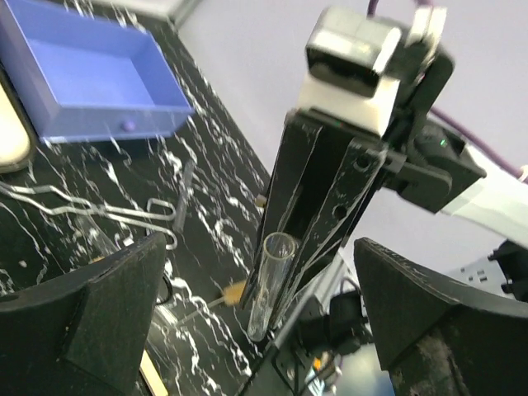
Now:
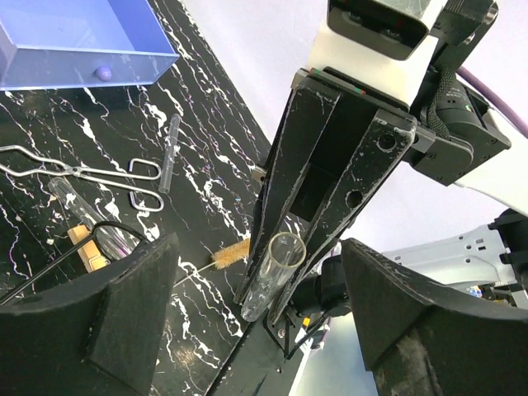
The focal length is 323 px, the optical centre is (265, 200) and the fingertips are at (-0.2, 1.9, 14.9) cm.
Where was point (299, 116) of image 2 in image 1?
[289, 146]
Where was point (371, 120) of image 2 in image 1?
[348, 145]
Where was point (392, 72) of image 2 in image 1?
[364, 109]
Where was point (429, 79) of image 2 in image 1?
[405, 119]
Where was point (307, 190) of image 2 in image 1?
[302, 213]
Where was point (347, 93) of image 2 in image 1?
[329, 125]
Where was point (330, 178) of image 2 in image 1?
[318, 200]
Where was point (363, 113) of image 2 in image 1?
[342, 141]
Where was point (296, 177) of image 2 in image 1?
[290, 196]
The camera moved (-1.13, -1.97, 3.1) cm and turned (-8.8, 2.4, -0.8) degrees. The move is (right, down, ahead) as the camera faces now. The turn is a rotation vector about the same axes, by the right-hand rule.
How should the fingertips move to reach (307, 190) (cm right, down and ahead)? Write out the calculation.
Match in image 1: (302, 213)
Lens distortion: small
Without the rotation = (302, 213) rotated by (8.8, -2.4, 0.8) degrees = (289, 164)
Parallax in y = 164 - 190 = -26 px
Pixels from centre = 164 - 200 = -36 px
Depth = (focal length × move down - pixels from centre × move ahead) / parallax = (323 × (-1.97) - (-36) × 3.1) / (-26) = (-636.31 - (-111.6)) / (-26) = -524.71 / (-26) = 20.2 cm
Right of the camera = (x - centre x) × depth / focal length = (307 - 265) × 20.2 / 323 = 2.6 cm
Down from the camera = (y - centre y) × depth / focal length = (190 - 200) × 20.2 / 323 = -0.6 cm
From the fingertips = (right, down, depth) - fingertips = (2.6, -0.6, 20.2) - (-0.2, 1.9, 14.9) = (2.8, -2.5, 5.3) cm
Between the fingers? no
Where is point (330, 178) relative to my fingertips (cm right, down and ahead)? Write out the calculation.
Match in image 1: (318, 200)
Lens distortion: small
Without the rotation = (318, 200) rotated by (8.8, -2.4, 0.8) degrees = (305, 151)
Parallax in y = 151 - 178 = -27 px
Pixels from centre = 151 - 200 = -49 px
Depth = (focal length × move down - pixels from centre × move ahead) / parallax = (323 × (-1.97) - (-49) × 3.1) / (-27) = (-636.31 - (-151.9)) / (-27) = -484.41 / (-27) = 17.9 cm
Right of the camera = (x - centre x) × depth / focal length = (330 - 265) × 17.9 / 323 = 3.6 cm
Down from the camera = (y - centre y) × depth / focal length = (178 - 200) × 17.9 / 323 = -1.2 cm
From the fingertips = (right, down, depth) - fingertips = (3.6, -1.2, 17.9) - (-0.2, 1.9, 14.9) = (3.8, -3.1, 3.0) cm
Between the fingers? no
